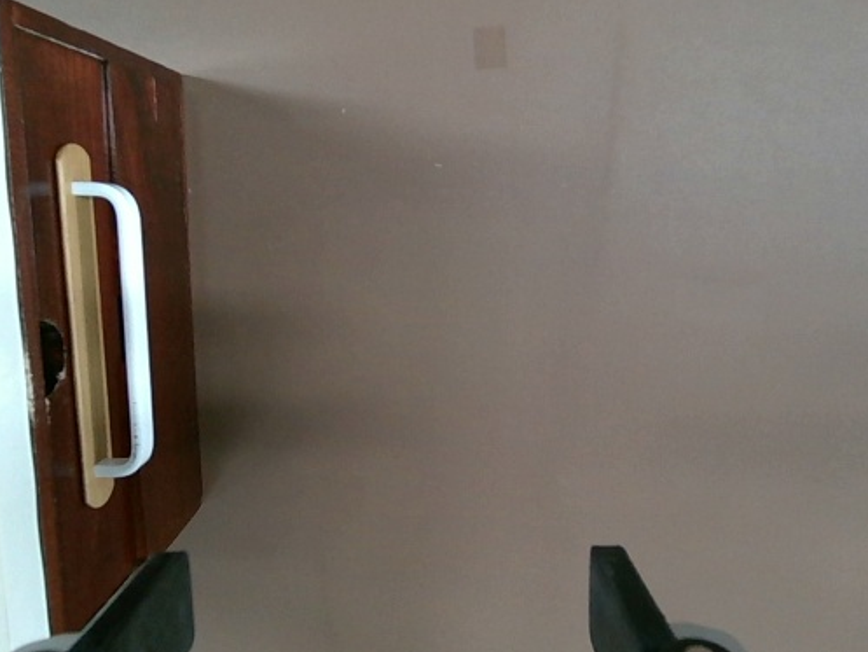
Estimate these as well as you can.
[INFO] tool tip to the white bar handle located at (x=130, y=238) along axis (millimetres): 219
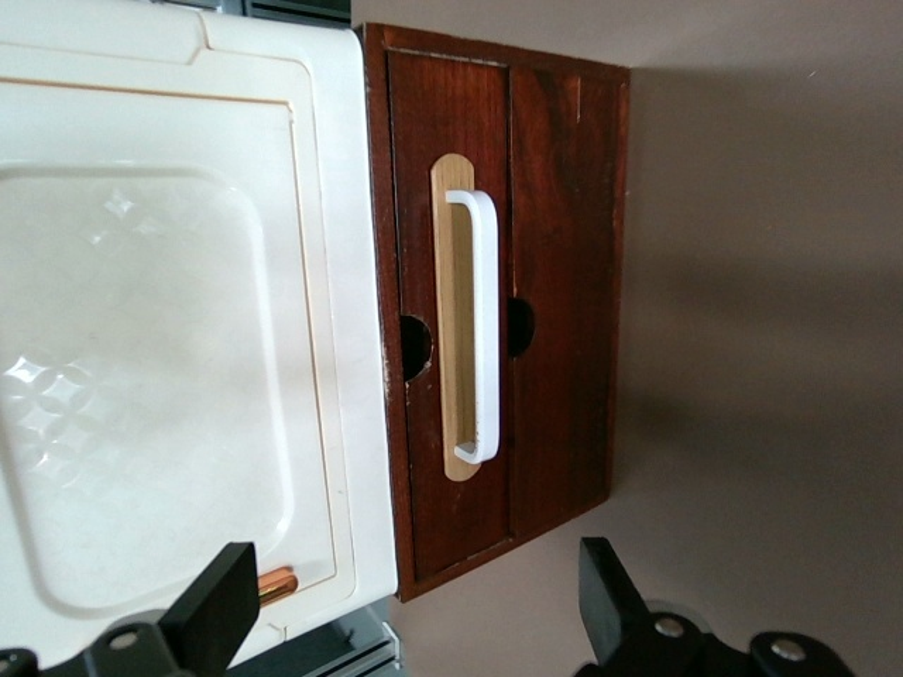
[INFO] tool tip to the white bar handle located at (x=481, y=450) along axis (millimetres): 171
